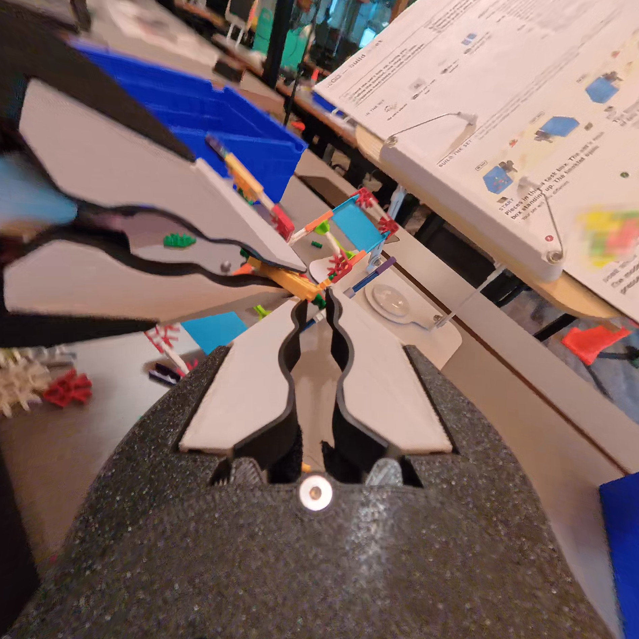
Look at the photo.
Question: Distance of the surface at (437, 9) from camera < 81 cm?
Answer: yep

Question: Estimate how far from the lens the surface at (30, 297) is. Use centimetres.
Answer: 8.4

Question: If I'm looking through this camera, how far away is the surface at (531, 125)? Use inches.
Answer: 10.8

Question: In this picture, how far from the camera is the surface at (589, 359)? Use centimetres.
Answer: 251.5

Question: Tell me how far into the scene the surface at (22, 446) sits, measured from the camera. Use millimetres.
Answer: 158

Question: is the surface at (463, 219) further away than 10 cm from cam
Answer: yep

